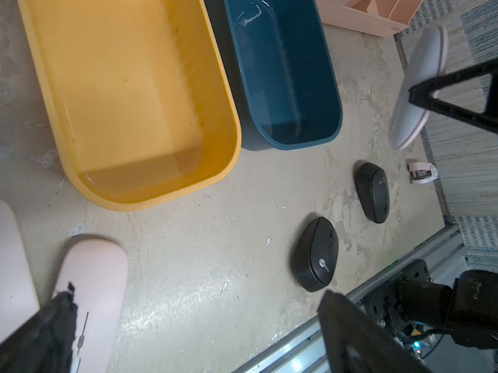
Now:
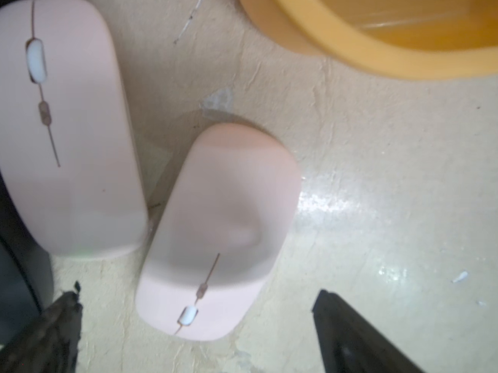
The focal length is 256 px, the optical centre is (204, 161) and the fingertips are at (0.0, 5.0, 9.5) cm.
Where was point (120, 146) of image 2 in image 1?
[21, 269]
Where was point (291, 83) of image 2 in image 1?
[115, 213]
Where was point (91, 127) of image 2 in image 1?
[3, 261]
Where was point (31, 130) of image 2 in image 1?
out of view
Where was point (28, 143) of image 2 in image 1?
out of view
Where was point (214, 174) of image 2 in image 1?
[80, 268]
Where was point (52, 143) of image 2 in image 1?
out of view
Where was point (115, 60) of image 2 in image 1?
[15, 222]
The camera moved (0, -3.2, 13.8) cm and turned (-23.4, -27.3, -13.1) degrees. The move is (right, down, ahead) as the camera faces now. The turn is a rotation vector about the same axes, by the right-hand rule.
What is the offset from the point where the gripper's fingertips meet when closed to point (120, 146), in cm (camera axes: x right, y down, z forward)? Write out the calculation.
In image 1: (21, 269)
Lens distortion: small
Without the rotation = (21, 269) rotated by (23.4, 27.3, 13.1) degrees = (168, 127)
Parallax in x = 168 - 120 = 48 px
Pixels from centre = 168 - 204 = -36 px
Depth = (focal length * move right - pixels from centre * move ahead) / parallax = (256 * 0 - (-36) * 13.8) / 48 = (0 - (-496.8)) / 48 = 496.8 / 48 = 10.3 cm
Right of the camera = (x - centre x) * depth / focal length = (120 - 204) * 10.3 / 256 = -3.4 cm
Down from the camera = (y - centre y) * depth / focal length = (146 - 161) * 10.3 / 256 = -0.6 cm
From the fingertips = (right, down, depth) - fingertips = (-3.4, -0.6, 10.3) - (0.0, 5.0, 9.5) = (-3.4, -5.6, 0.8) cm
Between the fingers? no
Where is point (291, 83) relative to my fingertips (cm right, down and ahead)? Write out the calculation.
In image 1: (115, 213)
Lens distortion: small
Without the rotation = (115, 213) rotated by (23.4, 27.3, 13.1) degrees = (244, 99)
Parallax in x = 244 - 291 = -47 px
Pixels from centre = 244 - 204 = 40 px
Depth = (focal length * move right - pixels from centre * move ahead) / parallax = (256 * 0 - 40 * 13.8) / (-47) = (0 - 552) / (-47) = -552 / (-47) = 11.7 cm
Right of the camera ≈ 4.0 cm
Down from the camera ≈ -3.3 cm
From the fingertips = (right, down, depth) - fingertips = (4.0, -3.3, 11.7) - (0.0, 5.0, 9.5) = (4.0, -8.3, 2.2) cm
Between the fingers? no
